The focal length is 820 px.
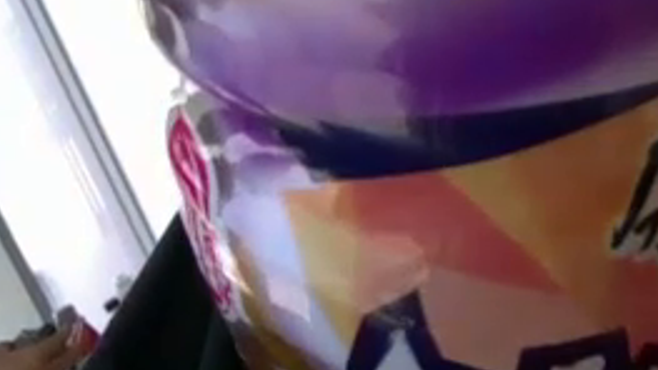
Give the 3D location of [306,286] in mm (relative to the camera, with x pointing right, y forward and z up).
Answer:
(-2, 69, -8)

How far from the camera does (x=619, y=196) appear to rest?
0.06 metres

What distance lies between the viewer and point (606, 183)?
60 mm

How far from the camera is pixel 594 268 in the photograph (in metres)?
0.06

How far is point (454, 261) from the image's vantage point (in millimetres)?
63

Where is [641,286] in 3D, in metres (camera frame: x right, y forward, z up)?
(0.026, 0.065, -0.008)

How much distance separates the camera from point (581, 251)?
63mm

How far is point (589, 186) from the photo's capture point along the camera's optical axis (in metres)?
0.06

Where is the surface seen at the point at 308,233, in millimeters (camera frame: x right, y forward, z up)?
(-1, 66, -4)

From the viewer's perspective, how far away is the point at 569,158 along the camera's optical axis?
5.9cm

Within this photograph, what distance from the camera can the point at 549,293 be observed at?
0.210 feet

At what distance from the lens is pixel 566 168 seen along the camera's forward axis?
0.06 meters
